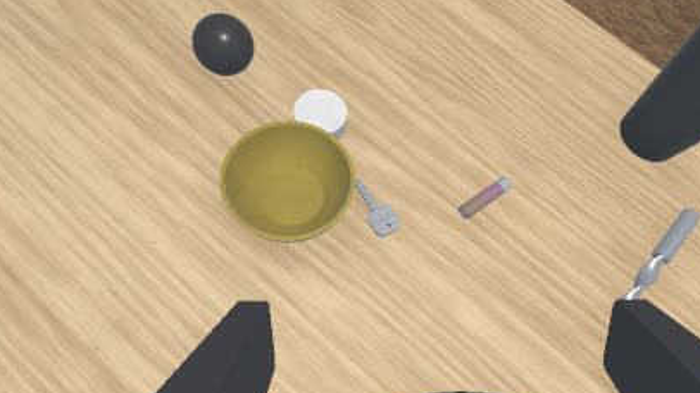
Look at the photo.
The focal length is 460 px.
Tell me the distance between the camera and the key @ 378,212. Answer in inches.
=> 12.7 in
I need to know if the cap @ 323,111 is closer than 9 in to the camera. (Y/N)
=> N
For this image, determine the depth of the battery @ 485,197. Answer in inches.
=> 12.8 in
